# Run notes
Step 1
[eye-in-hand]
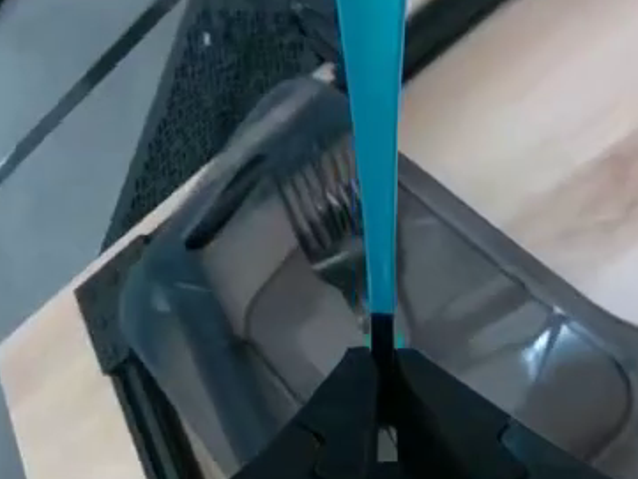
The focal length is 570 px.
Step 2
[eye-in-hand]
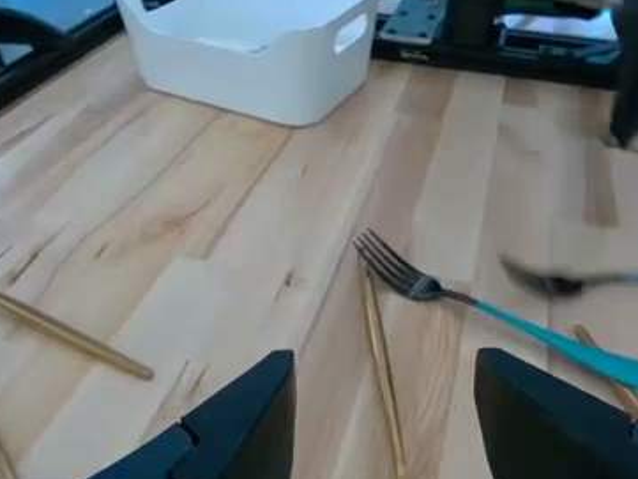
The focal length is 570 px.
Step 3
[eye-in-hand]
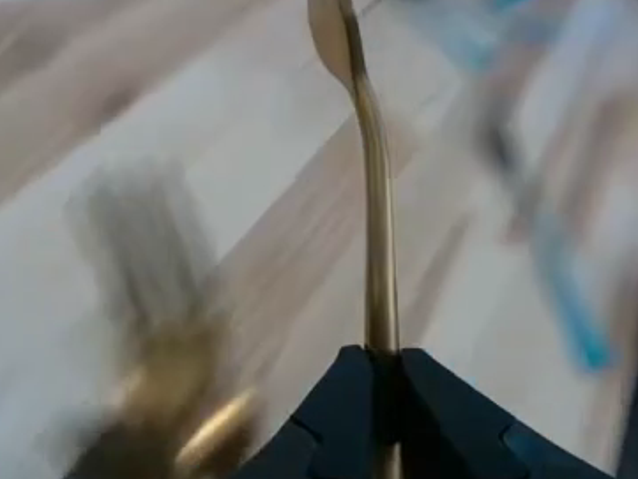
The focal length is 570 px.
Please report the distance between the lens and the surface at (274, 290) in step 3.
28.9cm
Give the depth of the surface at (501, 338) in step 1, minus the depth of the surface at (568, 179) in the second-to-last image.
-15.8cm
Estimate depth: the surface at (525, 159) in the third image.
42.9cm
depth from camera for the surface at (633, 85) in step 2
34.1cm
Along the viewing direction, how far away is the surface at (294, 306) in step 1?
31.6cm
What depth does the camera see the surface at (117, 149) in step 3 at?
29.5cm
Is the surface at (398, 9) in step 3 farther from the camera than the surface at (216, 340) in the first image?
yes
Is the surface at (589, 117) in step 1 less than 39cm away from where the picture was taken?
yes
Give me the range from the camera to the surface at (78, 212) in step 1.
187.7cm
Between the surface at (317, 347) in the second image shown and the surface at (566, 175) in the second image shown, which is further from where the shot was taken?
the surface at (566, 175) in the second image shown
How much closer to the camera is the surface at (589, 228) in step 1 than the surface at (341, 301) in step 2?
6.6cm
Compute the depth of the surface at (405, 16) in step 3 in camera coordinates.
45.6cm
